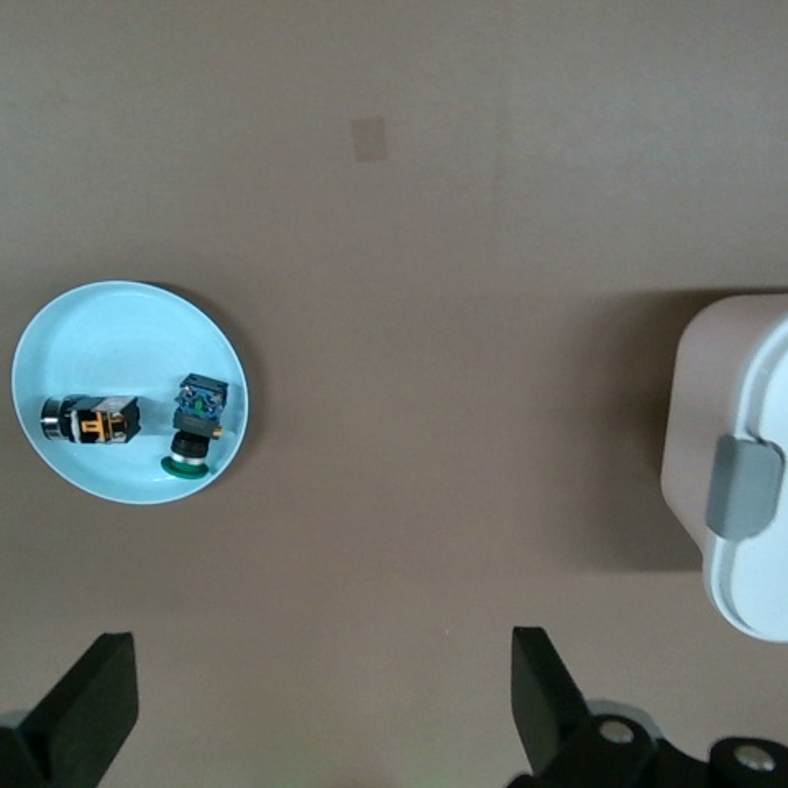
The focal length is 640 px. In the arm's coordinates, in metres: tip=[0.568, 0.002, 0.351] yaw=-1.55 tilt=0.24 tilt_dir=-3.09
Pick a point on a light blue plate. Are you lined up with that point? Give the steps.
Light blue plate: pixel (109, 337)
Going straight down, the gripper lands at: (351, 333)
Gap right in the image ≈ -0.192 m
Gap up in the image ≈ 0.001 m
Image right, in the arm's axes = (cos(yaw), sin(yaw)) = (cos(-1.55), sin(-1.55)) = (0.021, -1.000)
Image up, in the arm's axes = (-sin(yaw), cos(yaw)) = (1.000, 0.021)
Move = gap right × image right + gap up × image up = -0.192 × (0.021, -1.000) + 0.001 × (1.000, 0.021) = (-0.003, 0.192) m
Goal = tip + move = (0.568, 0.002) + (-0.003, 0.192) = (0.565, 0.194) m
Length of the move = √((-0.003)² + 0.192²) = 0.192 m
Lined up (within 0.02 m)? 0.192 ≥ 0.02, so no
